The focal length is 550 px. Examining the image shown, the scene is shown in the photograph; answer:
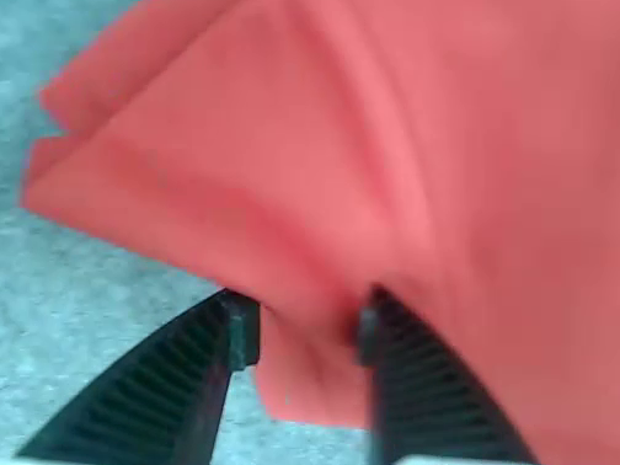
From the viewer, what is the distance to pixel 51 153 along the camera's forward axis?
127 mm

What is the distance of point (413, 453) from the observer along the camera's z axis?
83 millimetres

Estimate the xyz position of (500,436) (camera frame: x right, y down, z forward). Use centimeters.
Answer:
(2.9, 3.1, 8.7)

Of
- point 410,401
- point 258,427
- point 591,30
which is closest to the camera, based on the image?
point 410,401

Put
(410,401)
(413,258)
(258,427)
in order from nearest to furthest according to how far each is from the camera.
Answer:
(410,401) < (413,258) < (258,427)

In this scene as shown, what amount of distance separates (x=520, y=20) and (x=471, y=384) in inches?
2.91

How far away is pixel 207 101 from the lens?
4.70 inches

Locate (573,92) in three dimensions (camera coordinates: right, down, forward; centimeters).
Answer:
(5.8, -3.1, 12.2)

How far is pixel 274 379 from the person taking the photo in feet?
0.523

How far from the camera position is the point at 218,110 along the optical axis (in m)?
0.120

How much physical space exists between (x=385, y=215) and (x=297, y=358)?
1.95 inches

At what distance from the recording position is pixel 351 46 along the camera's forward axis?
0.115 meters

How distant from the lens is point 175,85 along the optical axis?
4.63 inches

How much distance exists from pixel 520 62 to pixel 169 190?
82 millimetres

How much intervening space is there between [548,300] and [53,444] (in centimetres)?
11.8

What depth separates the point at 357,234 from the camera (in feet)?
0.440

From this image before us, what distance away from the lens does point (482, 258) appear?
14.1cm

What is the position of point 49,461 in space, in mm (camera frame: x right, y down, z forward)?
(-35, 31, 75)

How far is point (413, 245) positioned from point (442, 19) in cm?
5.3

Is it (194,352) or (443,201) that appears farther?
(443,201)

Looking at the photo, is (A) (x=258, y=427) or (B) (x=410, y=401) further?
(A) (x=258, y=427)

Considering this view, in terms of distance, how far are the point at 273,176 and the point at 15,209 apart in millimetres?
67

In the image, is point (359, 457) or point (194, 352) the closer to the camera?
point (194, 352)
